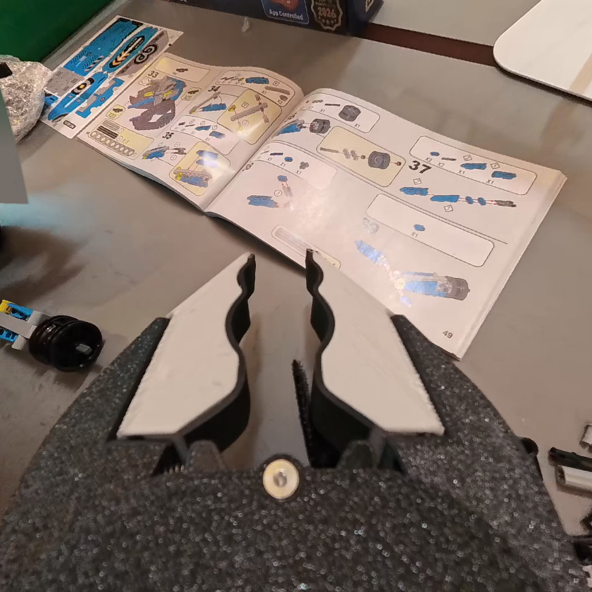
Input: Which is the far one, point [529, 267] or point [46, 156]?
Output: Point [46, 156]
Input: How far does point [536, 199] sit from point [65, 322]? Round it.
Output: 0.28 m
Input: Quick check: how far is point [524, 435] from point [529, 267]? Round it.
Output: 0.08 m
